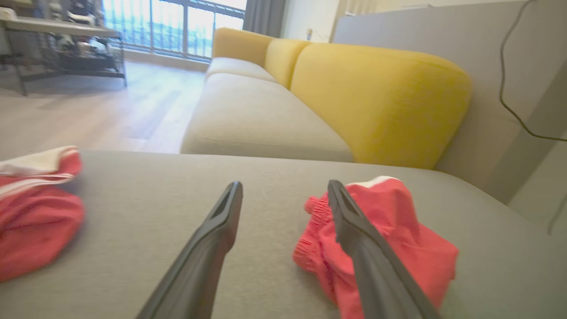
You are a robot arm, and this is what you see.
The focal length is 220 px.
<question>Could you estimate how far the red garment @ [418, 250] is from the camera? (Unit: cm) Digits only.</question>
<answer>22.1</answer>
<question>What depth would a depth sensor at the camera report for the spot at [154, 118]? (Unit: cm) Digits only.</question>
<answer>148.8</answer>
<question>The spot at [333, 301]: more than 40 cm from the lens or not? Yes or no?</question>
<answer>no</answer>
